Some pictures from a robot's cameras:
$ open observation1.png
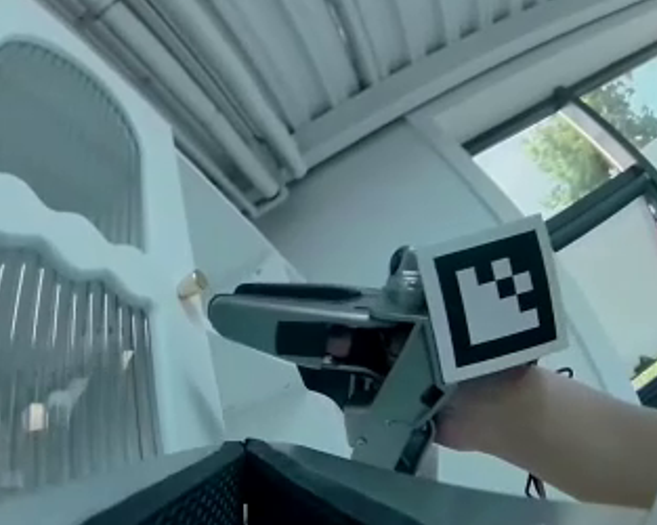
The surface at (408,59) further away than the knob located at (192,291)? yes
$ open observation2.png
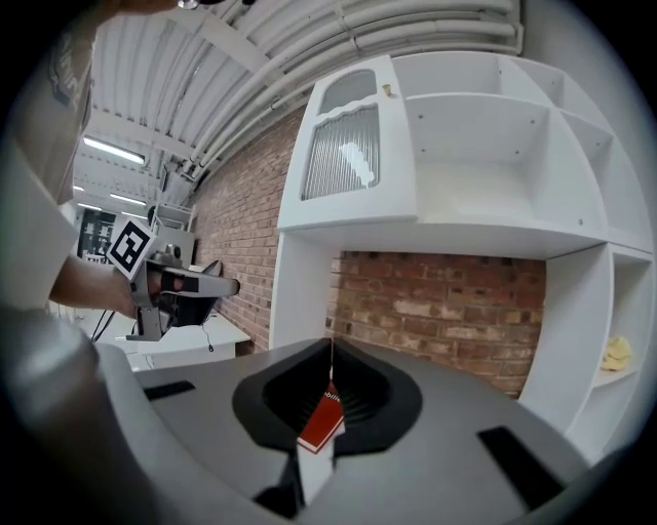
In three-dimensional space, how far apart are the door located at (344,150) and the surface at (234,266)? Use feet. 3.7 feet
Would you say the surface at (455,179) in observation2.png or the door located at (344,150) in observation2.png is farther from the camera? the surface at (455,179) in observation2.png
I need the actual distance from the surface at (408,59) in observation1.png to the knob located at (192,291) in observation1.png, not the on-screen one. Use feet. 5.9 feet
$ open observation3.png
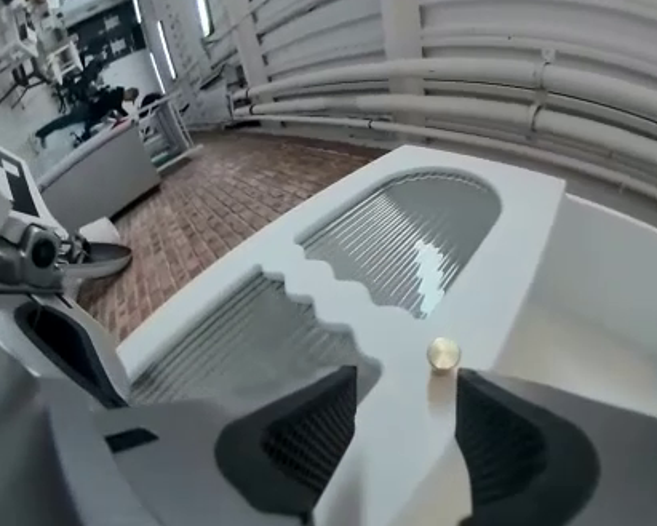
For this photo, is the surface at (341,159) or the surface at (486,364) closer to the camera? the surface at (486,364)
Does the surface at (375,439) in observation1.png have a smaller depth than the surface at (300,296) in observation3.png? yes
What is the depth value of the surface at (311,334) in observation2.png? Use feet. 1.6 feet
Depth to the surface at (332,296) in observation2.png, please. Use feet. 2.0 feet
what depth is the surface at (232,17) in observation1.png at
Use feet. 3.6 feet
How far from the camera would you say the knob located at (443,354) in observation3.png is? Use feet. 0.4 feet
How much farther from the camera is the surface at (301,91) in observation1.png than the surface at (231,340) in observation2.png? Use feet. 2.5 feet
